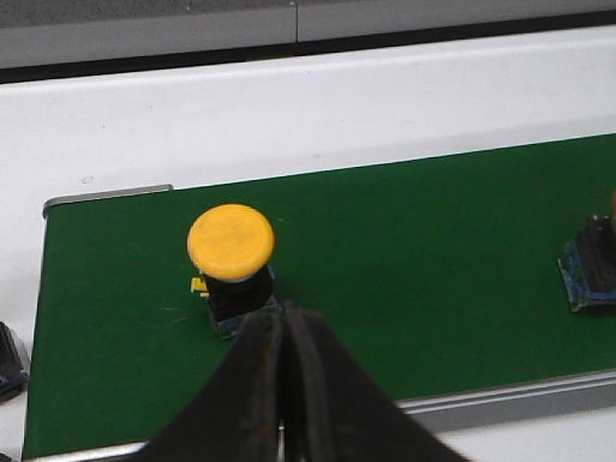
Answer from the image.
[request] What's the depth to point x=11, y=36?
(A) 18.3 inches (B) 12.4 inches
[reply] (A) 18.3 inches
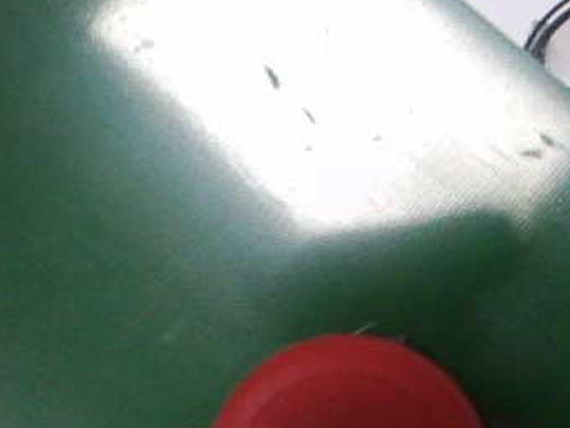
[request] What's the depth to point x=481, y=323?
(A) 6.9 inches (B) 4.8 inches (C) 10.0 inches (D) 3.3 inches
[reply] (A) 6.9 inches
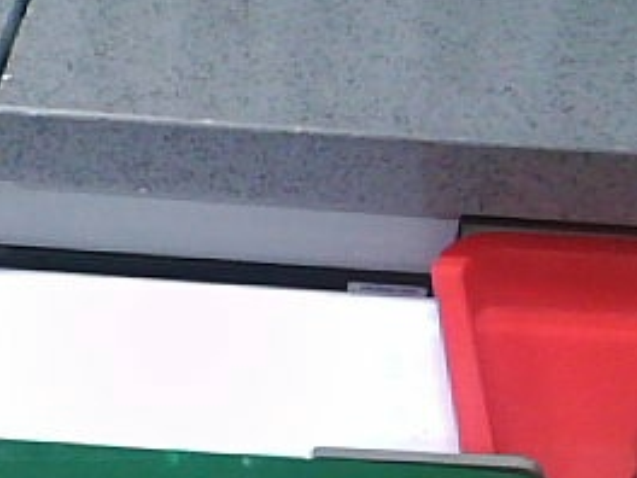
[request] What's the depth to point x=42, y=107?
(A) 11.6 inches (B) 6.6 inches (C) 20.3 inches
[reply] (C) 20.3 inches
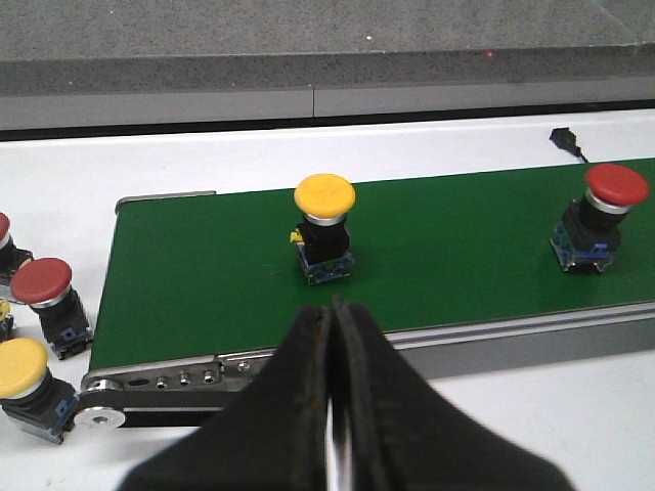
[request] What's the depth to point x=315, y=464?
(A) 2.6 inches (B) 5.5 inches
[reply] (A) 2.6 inches
